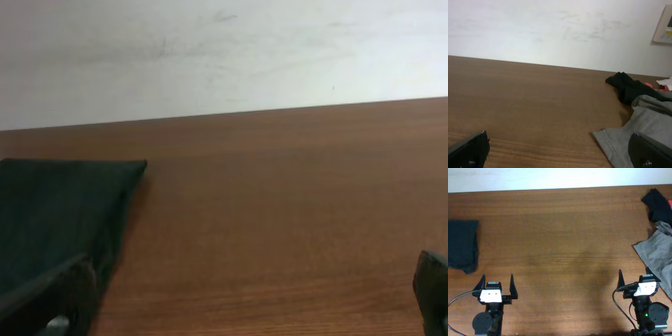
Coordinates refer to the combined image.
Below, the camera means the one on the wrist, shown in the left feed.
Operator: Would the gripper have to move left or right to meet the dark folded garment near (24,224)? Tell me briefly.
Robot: To center on the dark folded garment near (24,224), the arm must translate left.
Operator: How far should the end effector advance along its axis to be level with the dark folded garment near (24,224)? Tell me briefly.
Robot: The approach-axis offset between the TCP and the dark folded garment near (24,224) is 21.4 centimeters.
